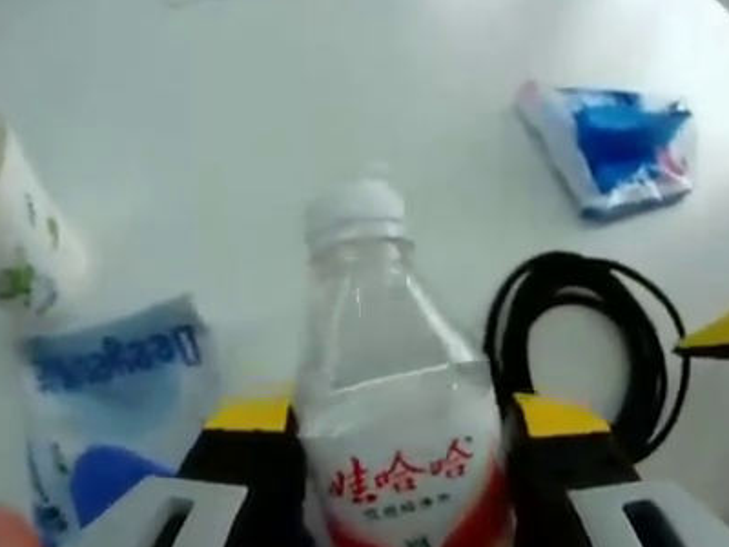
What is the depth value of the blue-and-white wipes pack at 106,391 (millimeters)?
126 millimeters.
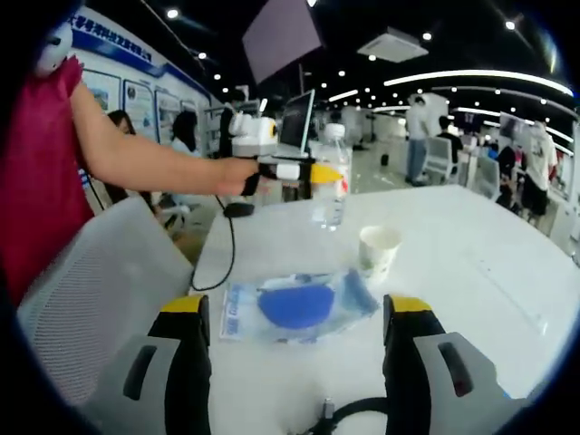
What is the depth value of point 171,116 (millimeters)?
2277 millimeters.
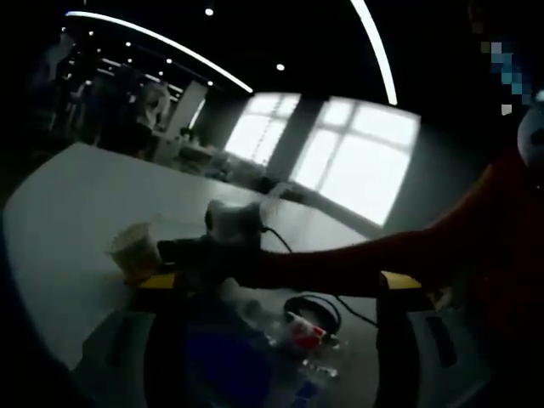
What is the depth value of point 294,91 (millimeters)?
3388 millimeters.
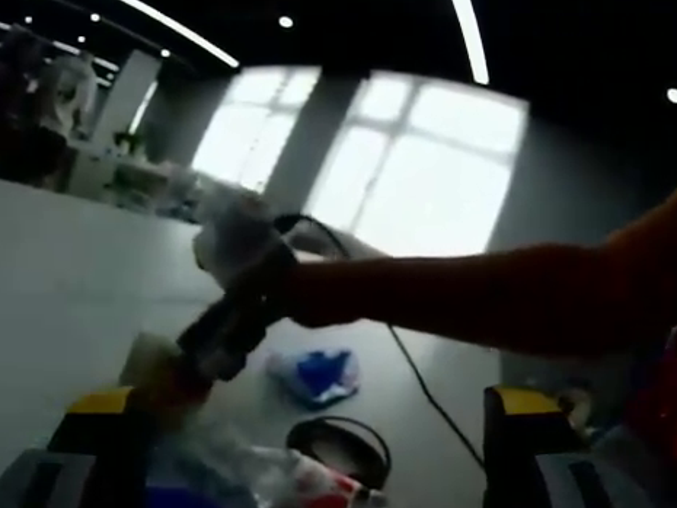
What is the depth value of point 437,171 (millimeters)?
2489 millimeters.
